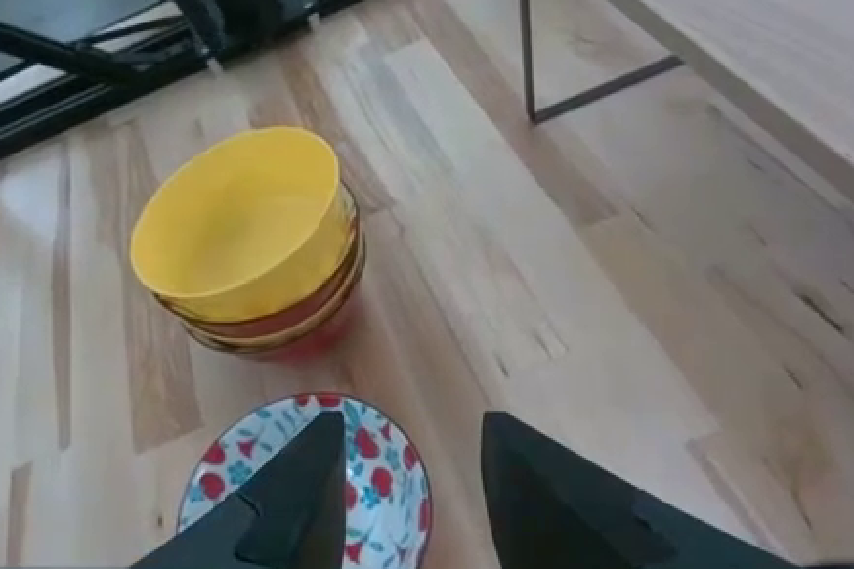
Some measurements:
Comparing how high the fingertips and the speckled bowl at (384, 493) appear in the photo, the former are higher.
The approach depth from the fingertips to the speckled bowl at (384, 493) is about 17.0cm.
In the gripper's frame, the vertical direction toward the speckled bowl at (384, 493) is down.
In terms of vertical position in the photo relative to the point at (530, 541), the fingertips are further up.
